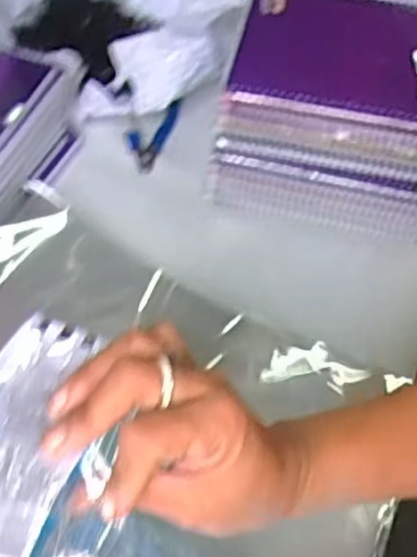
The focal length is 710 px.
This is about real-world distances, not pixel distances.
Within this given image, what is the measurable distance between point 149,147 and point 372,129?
0.22 metres

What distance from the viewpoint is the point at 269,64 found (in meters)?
0.68

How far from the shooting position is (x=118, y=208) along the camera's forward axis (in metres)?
0.66

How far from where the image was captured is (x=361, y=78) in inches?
27.39

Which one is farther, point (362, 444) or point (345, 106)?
point (345, 106)

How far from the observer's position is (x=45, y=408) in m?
0.29

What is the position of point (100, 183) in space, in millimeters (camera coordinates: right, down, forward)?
(-99, -85, 658)

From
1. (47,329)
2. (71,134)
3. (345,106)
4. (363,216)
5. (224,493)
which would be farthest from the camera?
(71,134)

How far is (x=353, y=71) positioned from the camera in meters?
0.69

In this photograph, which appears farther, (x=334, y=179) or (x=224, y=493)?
(x=334, y=179)

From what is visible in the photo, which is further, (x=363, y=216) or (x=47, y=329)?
(x=363, y=216)

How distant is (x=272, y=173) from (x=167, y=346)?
13.24 inches

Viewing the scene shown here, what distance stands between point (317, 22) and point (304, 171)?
13.9 cm

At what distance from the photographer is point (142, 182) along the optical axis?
673 mm

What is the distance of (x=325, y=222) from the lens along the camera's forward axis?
636 mm

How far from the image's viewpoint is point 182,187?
2.255 feet

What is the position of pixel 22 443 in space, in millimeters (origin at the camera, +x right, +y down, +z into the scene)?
(-77, 68, 284)

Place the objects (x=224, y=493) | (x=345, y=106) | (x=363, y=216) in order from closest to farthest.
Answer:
(x=224, y=493) < (x=345, y=106) < (x=363, y=216)

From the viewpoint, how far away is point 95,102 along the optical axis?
68.8cm

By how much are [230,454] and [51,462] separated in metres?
0.07

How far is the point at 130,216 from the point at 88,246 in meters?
0.09

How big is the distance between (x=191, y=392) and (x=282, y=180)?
36.4 cm

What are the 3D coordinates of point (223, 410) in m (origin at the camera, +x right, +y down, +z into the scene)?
(0.006, 0.053, 0.282)
